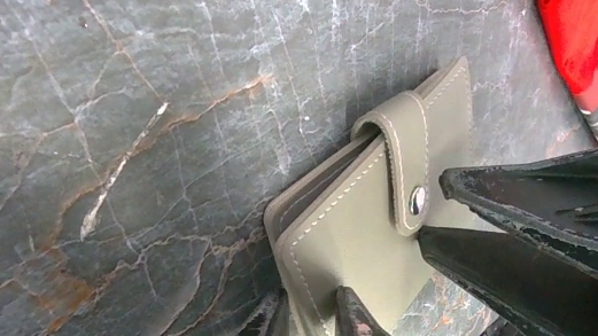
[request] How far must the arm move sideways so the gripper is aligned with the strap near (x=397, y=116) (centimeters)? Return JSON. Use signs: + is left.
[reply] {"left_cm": -2.6}
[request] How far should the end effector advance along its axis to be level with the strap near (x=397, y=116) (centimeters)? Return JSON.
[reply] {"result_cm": 4.0}
